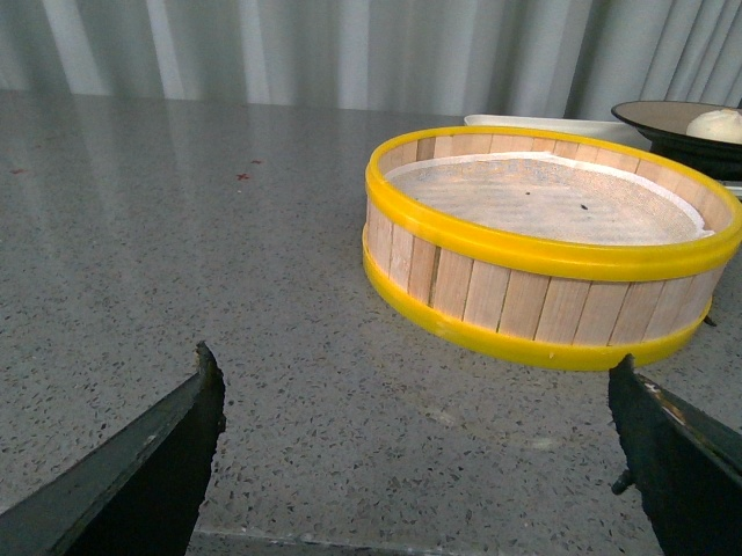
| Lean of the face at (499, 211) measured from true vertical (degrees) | 89 |
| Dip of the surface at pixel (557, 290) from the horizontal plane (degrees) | 90 |
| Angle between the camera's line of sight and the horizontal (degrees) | 31 |
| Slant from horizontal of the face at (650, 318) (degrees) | 89 |
